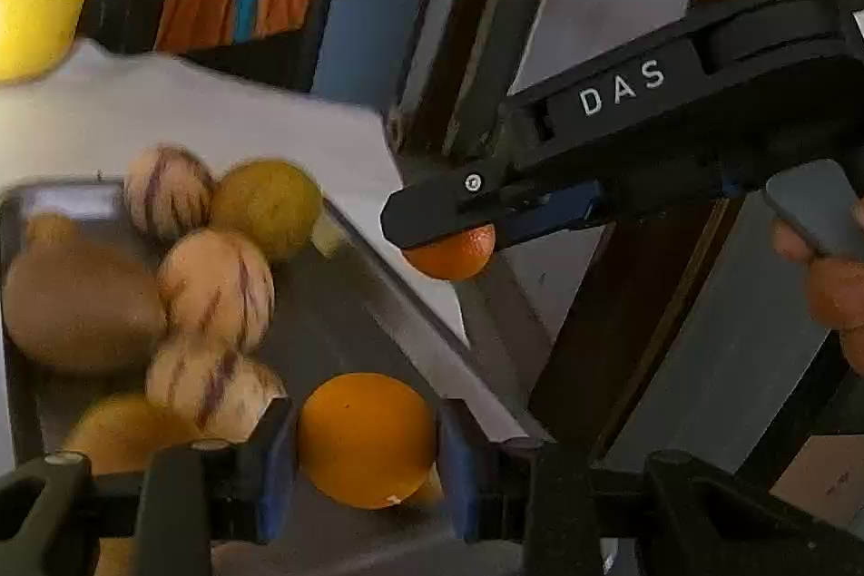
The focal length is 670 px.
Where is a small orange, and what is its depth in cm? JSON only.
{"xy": [368, 433], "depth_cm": 13.4}
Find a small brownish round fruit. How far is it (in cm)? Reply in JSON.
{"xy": [216, 285], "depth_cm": 25.1}
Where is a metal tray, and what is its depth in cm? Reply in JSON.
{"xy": [348, 314], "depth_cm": 32.4}
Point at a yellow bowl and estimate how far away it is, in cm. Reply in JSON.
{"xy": [4, 27], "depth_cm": 42.7}
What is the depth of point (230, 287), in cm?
25.2
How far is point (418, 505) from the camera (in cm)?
22.6
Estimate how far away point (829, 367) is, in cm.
56.5
